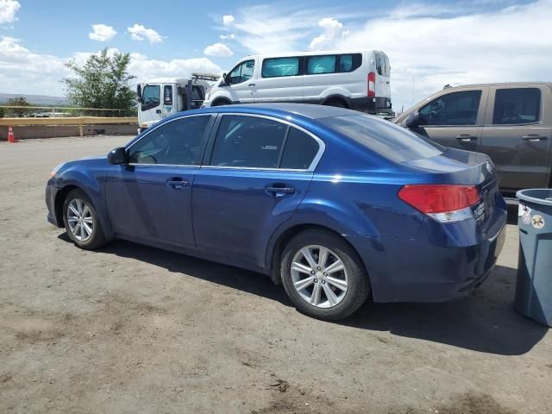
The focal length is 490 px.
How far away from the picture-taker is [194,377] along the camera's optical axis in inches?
116

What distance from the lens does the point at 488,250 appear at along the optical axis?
3.38 m

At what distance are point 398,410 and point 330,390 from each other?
1.29 feet

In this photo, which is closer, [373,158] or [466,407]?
[466,407]

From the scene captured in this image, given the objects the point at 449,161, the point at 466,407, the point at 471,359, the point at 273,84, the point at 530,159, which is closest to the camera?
the point at 466,407

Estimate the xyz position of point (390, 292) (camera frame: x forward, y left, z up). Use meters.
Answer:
(3.38, -0.79, -0.59)

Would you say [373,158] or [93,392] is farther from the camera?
[373,158]

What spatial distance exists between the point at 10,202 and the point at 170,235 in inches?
189

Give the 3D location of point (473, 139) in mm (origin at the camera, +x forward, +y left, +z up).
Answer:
(6598, -2681, 917)

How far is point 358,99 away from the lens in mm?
14203

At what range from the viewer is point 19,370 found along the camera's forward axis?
300 cm

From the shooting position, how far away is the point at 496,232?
358cm

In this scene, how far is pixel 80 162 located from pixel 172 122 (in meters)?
1.33

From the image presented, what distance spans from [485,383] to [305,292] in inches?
54.6

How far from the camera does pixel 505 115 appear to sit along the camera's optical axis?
654 centimetres

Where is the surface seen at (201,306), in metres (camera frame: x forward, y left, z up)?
(3.96, 0.61, -0.81)

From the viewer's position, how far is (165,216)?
177 inches

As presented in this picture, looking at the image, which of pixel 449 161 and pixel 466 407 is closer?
pixel 466 407

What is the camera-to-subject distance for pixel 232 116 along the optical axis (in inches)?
167

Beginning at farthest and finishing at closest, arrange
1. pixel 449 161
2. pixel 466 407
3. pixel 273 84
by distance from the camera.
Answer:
pixel 273 84
pixel 449 161
pixel 466 407

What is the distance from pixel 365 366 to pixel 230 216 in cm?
162

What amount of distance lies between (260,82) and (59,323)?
504 inches

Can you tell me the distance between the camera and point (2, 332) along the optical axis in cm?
348
